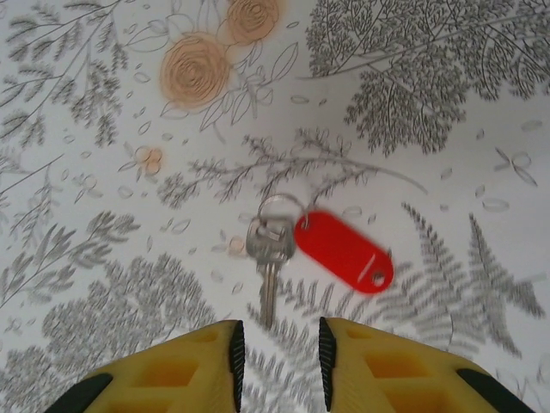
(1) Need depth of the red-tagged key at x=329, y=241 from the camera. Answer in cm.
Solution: 15.5cm
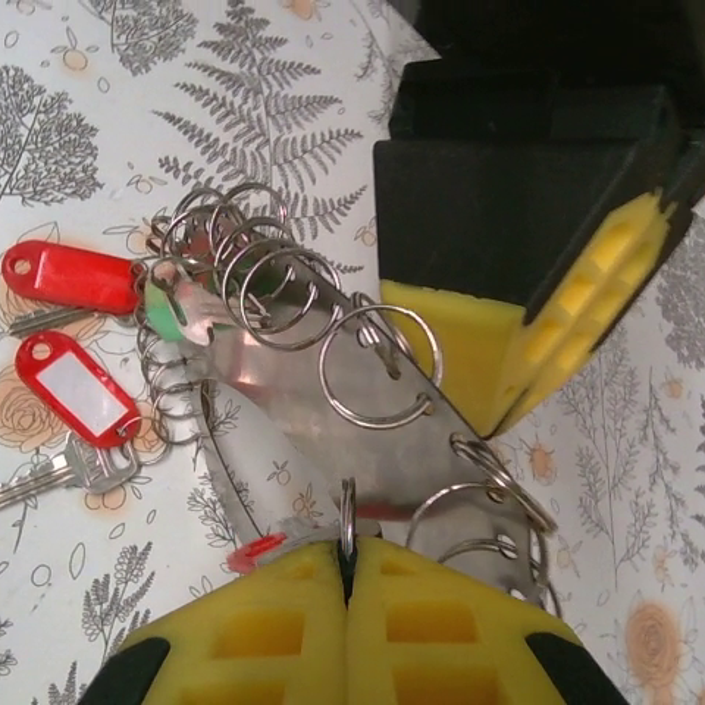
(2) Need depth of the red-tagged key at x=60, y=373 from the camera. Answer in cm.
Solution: 19.8cm
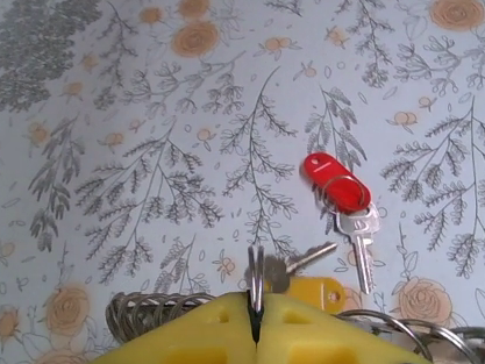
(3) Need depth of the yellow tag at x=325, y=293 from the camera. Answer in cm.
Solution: 24.3cm
